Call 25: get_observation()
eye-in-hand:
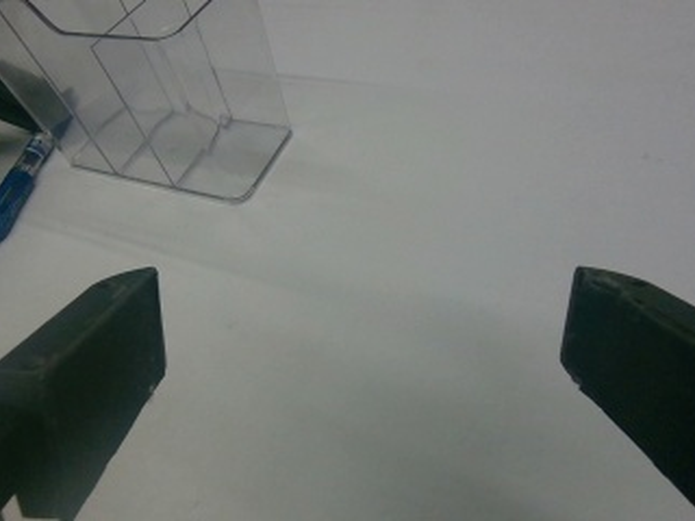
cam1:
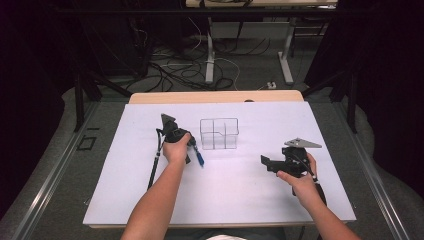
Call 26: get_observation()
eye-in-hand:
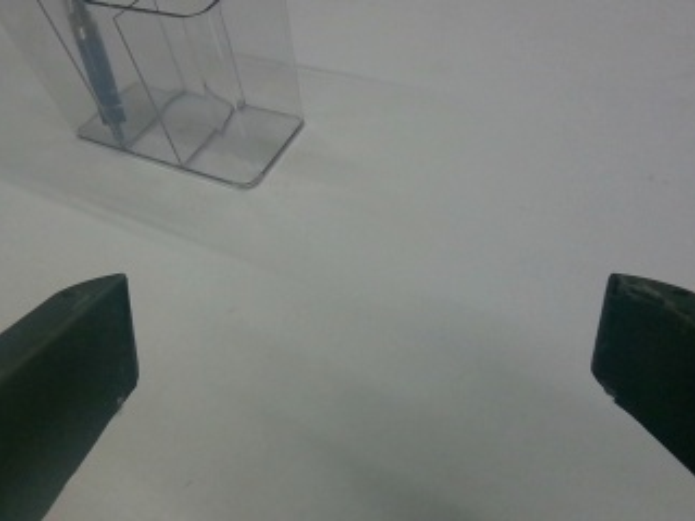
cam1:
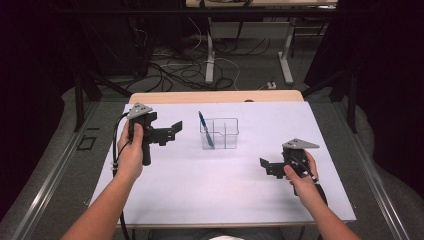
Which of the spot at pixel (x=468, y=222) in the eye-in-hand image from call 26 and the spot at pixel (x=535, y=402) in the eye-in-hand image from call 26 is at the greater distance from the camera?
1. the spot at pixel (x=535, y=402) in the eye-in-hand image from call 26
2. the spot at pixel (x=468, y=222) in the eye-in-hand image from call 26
2. the spot at pixel (x=468, y=222) in the eye-in-hand image from call 26
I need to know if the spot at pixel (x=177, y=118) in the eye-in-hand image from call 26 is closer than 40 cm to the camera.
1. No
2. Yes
2. Yes
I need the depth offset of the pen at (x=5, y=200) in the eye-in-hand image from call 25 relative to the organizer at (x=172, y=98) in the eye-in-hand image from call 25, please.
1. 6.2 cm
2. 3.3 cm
1. 6.2 cm
